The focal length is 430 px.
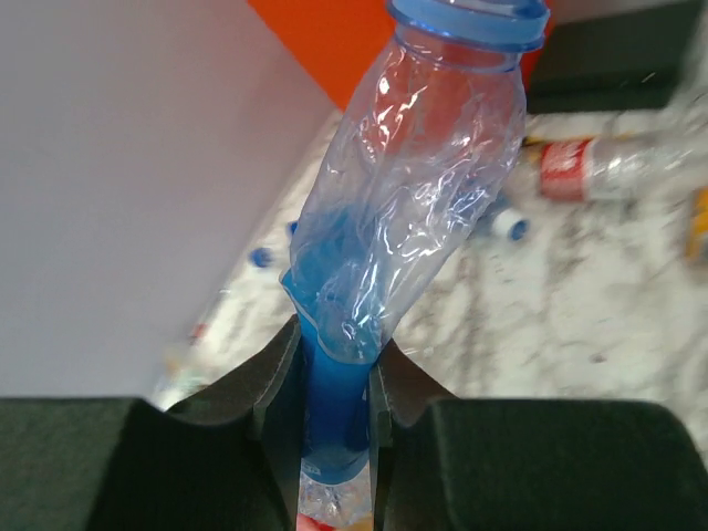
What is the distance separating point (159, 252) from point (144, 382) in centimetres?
21.6

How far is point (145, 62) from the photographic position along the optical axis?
617mm

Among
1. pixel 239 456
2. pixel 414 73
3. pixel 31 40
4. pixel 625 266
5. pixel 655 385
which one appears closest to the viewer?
pixel 239 456

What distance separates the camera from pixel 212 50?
0.68m

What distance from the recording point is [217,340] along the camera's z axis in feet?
2.22

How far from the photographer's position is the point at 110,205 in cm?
62.1

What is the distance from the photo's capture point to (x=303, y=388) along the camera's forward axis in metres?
0.12

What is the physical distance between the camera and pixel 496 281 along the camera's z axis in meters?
0.47

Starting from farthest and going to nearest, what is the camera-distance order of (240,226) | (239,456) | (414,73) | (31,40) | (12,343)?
(240,226), (12,343), (31,40), (414,73), (239,456)

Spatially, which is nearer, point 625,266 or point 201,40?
point 625,266

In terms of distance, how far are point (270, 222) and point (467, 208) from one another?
70.0 centimetres

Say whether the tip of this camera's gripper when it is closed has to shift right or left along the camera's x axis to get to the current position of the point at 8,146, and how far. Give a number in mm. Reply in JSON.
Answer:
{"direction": "left", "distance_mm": 424}

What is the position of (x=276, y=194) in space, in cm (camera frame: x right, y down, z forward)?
(-15.3, -14.4, 81.4)

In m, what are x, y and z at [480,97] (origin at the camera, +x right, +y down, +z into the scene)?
(0.026, -0.037, 0.092)

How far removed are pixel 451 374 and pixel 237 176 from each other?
1.679ft

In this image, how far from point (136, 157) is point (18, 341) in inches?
11.71

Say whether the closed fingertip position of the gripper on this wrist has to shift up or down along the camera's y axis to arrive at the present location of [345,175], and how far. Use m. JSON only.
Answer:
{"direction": "up", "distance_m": 0.042}

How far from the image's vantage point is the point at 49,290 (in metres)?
0.59

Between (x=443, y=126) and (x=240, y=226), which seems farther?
(x=240, y=226)

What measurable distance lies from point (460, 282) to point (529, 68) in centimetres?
29.9

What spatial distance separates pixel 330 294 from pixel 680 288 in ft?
1.29

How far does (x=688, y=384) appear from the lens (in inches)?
13.30

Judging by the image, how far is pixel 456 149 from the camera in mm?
96

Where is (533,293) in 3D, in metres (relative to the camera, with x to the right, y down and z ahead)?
(0.181, 0.023, 0.443)

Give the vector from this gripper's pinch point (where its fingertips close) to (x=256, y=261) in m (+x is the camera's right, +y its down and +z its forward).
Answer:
(-0.158, -0.034, 0.555)

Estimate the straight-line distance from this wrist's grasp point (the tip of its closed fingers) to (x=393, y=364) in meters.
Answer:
0.05

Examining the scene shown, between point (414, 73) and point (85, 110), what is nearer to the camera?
point (414, 73)
